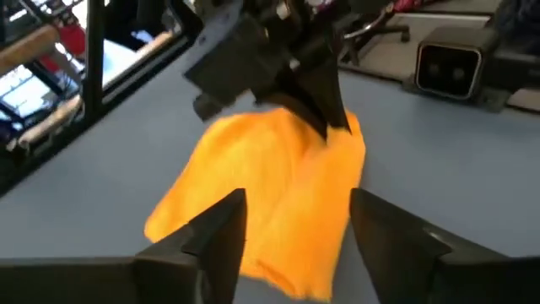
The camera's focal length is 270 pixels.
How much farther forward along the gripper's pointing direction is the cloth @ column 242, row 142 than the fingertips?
5.7 inches.
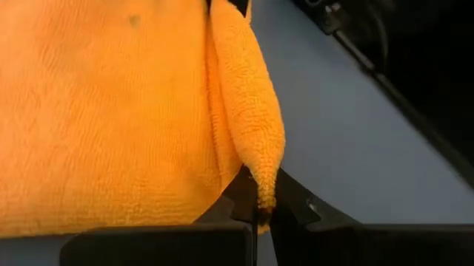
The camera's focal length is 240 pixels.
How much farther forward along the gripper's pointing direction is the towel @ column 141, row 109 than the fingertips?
1.1 inches.
